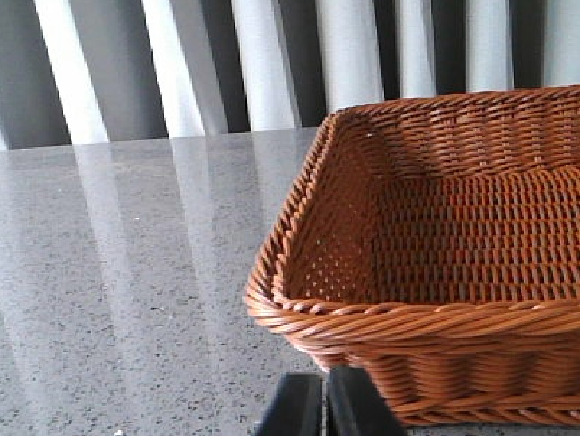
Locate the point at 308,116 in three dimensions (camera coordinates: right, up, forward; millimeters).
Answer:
(20, 111, 778)

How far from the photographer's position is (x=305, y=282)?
1.028ft

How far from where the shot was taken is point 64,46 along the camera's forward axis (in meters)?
0.77

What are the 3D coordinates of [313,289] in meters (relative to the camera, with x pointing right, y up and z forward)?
(0.011, -0.032, 0.320)

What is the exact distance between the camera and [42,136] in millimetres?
845

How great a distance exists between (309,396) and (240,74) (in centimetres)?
70.8

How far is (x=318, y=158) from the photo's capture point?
1.430 ft

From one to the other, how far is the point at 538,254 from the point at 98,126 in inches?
21.48

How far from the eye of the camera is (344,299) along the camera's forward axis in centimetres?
35.0

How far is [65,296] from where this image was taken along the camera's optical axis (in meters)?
0.45

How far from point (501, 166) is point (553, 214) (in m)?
0.08

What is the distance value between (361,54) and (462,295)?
0.42 m

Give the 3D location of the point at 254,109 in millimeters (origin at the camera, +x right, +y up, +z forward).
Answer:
(-38, 117, 770)

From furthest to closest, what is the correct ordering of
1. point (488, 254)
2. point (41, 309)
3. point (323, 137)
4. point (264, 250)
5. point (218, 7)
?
point (218, 7), point (323, 137), point (41, 309), point (488, 254), point (264, 250)

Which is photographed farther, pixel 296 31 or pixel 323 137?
pixel 296 31

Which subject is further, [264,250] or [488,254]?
[488,254]

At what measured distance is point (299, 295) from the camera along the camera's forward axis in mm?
301

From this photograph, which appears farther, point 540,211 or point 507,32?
point 507,32

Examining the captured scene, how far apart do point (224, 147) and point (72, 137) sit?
20.0 centimetres

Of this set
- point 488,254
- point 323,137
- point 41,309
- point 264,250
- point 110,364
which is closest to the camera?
point 264,250

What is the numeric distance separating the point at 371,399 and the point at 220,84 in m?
0.71

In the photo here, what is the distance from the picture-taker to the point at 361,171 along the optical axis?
51.0 cm

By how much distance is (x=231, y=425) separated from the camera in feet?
1.01
